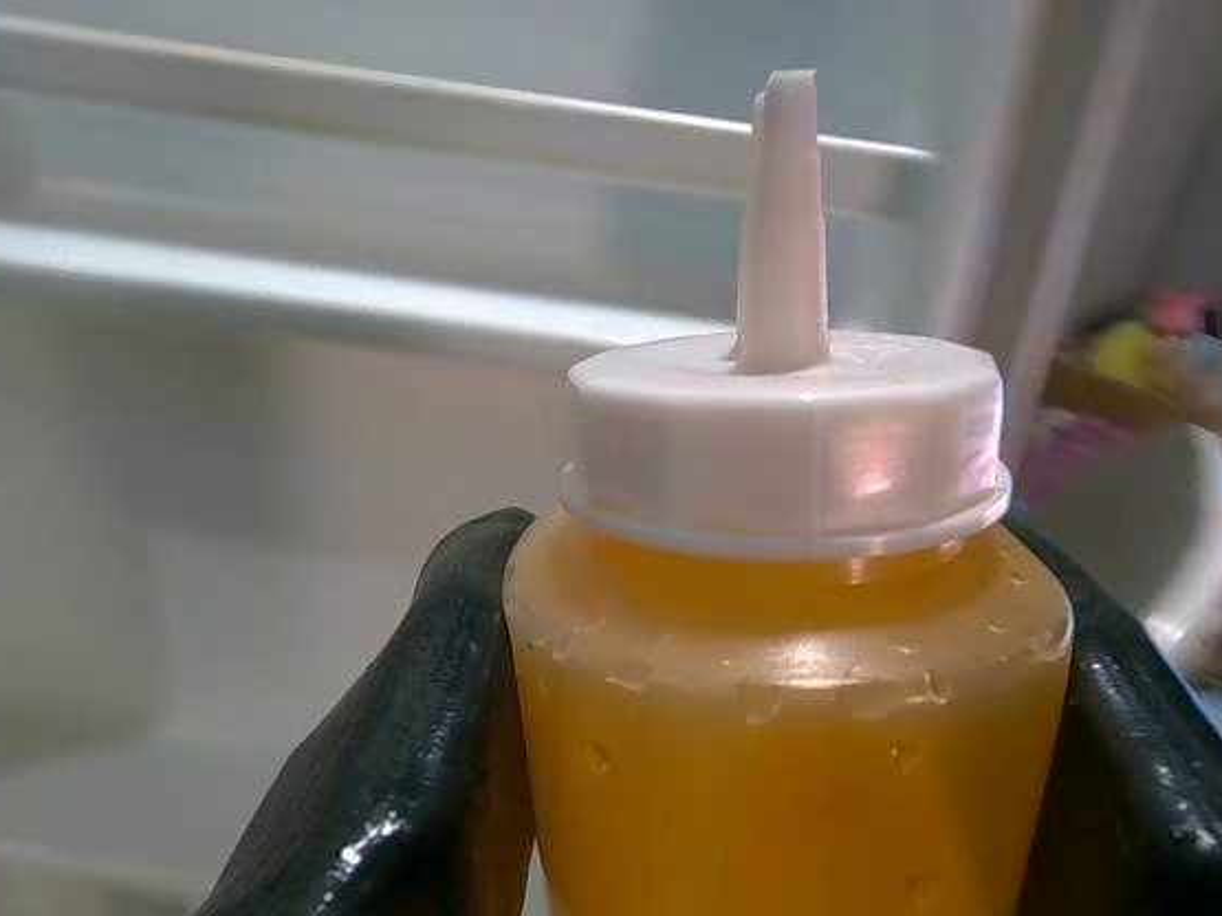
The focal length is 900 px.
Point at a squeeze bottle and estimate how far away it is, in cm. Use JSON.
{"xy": [791, 650], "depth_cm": 5.9}
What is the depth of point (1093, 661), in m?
0.066
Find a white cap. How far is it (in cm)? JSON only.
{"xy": [780, 439], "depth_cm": 5.8}
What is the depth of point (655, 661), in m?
0.060
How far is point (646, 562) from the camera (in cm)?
6.4
